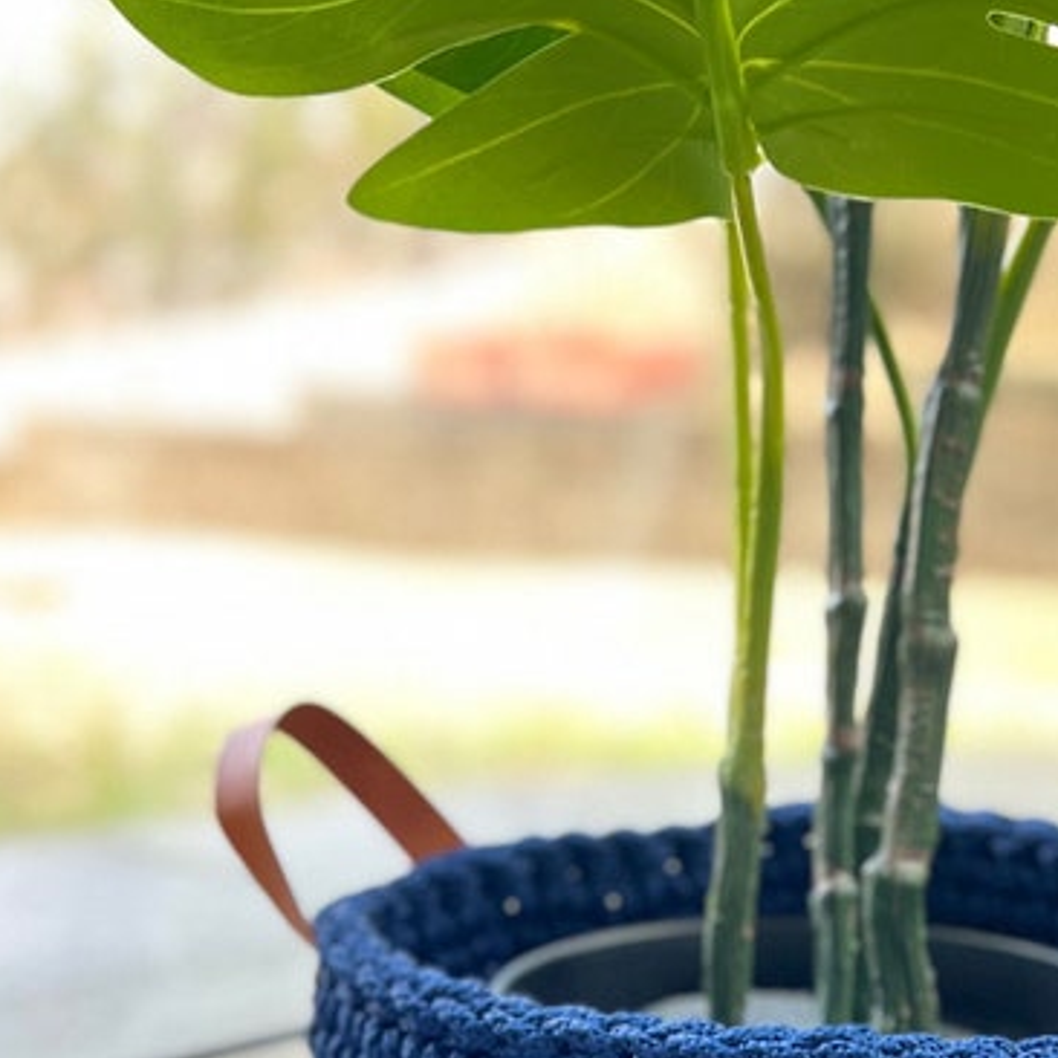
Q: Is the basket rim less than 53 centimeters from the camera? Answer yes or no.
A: No
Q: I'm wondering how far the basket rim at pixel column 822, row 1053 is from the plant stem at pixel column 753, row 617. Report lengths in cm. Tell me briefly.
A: I get 14.1 centimeters.
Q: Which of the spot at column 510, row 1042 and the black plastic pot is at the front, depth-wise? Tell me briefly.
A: I'd say the spot at column 510, row 1042.
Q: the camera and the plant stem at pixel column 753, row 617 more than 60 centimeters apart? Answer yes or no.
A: Yes
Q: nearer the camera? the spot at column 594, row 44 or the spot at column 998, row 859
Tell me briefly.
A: The spot at column 594, row 44 is closer.
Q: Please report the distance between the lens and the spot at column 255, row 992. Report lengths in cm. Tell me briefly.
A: It's about 141.7 centimeters away.
